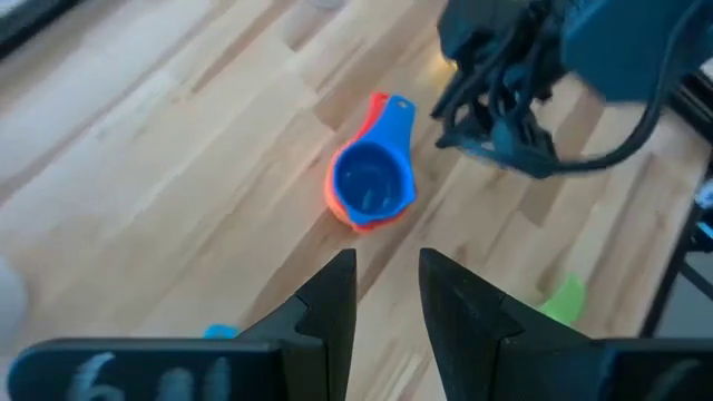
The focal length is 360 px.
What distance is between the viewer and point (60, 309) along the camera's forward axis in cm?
31.0

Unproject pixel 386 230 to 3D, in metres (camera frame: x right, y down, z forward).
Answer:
(0.029, 0.029, 0.394)

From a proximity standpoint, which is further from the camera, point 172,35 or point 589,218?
point 589,218

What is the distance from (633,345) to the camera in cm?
3.6

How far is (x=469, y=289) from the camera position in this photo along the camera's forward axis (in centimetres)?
7.8

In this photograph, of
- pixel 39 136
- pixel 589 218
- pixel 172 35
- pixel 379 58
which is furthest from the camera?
pixel 589 218

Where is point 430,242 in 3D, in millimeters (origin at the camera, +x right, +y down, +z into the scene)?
(80, 43, 405)

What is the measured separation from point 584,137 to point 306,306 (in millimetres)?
537

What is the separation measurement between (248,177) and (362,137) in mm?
125

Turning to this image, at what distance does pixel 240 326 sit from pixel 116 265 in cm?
12.5

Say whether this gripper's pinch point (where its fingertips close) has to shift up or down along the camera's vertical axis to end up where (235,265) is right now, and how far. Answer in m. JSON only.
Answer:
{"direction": "down", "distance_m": 0.041}

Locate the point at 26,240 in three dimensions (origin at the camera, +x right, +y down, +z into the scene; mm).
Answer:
(-291, 32, 312)

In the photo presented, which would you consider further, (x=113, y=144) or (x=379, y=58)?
(x=379, y=58)

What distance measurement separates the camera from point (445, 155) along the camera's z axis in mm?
429

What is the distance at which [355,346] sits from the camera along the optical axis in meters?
0.365

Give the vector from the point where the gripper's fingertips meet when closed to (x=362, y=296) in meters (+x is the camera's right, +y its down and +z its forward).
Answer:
(-0.006, 0.078, 0.266)

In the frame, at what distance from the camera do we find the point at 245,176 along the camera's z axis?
36.8 cm

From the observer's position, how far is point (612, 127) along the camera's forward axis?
503 mm

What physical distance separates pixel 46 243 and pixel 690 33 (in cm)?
46.6

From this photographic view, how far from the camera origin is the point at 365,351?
0.367 m

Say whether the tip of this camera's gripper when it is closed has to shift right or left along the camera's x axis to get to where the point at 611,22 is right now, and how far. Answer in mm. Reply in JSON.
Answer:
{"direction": "right", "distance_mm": 111}

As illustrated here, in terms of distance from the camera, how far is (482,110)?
290mm

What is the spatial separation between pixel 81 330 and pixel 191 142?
0.635ft

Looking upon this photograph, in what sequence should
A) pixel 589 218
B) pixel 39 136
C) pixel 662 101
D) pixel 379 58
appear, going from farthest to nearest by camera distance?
pixel 589 218 → pixel 379 58 → pixel 39 136 → pixel 662 101

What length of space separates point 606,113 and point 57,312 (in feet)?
2.231

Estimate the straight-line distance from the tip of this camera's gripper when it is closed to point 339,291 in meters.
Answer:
0.037

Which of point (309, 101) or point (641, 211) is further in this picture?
point (641, 211)
